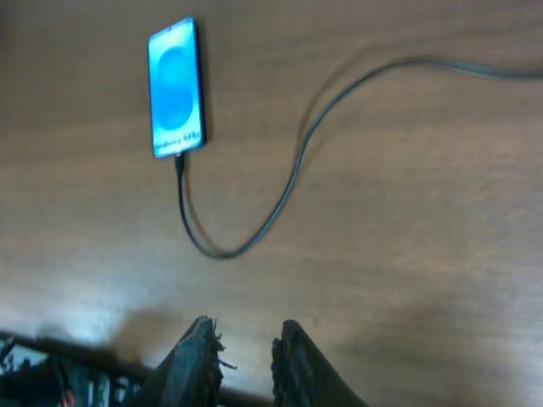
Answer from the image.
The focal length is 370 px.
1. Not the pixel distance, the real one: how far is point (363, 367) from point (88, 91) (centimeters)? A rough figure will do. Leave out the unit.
49
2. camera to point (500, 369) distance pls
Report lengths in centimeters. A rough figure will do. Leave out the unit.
28
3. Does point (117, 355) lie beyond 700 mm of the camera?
no
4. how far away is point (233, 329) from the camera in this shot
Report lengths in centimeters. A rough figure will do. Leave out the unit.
37
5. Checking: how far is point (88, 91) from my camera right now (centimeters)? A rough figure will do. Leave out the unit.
51
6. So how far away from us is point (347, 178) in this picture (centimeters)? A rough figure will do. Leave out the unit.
34
